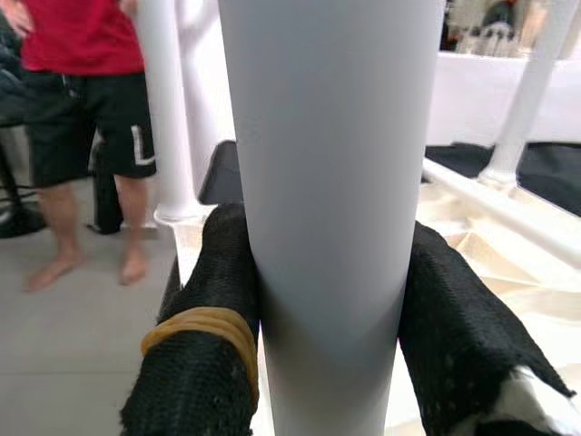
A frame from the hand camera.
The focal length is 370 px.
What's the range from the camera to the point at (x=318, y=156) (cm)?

5.8 cm

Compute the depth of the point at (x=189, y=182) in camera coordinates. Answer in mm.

400 mm

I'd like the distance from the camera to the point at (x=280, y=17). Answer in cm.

5.3 cm

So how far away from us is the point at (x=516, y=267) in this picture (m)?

0.387 m

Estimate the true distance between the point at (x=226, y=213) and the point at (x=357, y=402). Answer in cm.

5.2 cm

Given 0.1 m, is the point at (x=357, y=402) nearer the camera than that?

Yep

